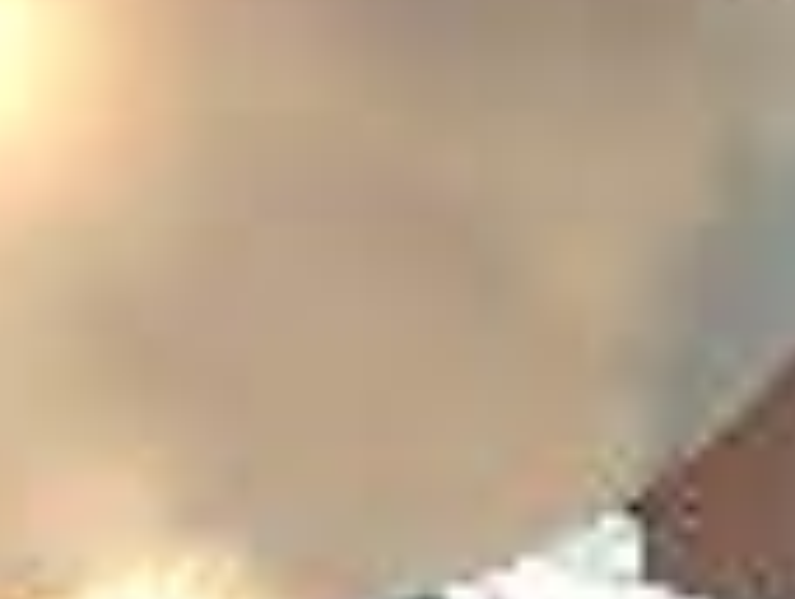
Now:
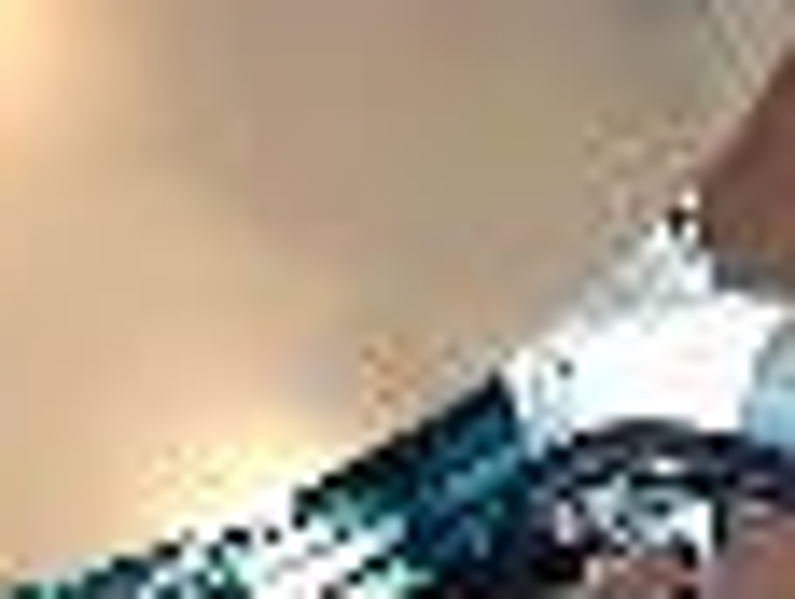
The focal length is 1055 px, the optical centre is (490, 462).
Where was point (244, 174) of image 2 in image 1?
[289, 358]
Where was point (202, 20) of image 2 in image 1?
[299, 218]
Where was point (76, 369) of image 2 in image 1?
[92, 476]
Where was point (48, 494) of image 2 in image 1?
[29, 576]
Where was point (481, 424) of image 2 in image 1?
out of view
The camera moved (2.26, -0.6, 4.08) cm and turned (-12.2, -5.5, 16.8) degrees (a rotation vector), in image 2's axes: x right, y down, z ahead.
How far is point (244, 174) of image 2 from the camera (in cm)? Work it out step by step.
Same point in image 1: (289, 358)
Lens distortion: too large to triangulate
Depth ~ 33.5 cm
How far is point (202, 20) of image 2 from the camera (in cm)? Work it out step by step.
Same point in image 1: (299, 218)
Lens distortion: too large to triangulate
Depth ~ 31.4 cm
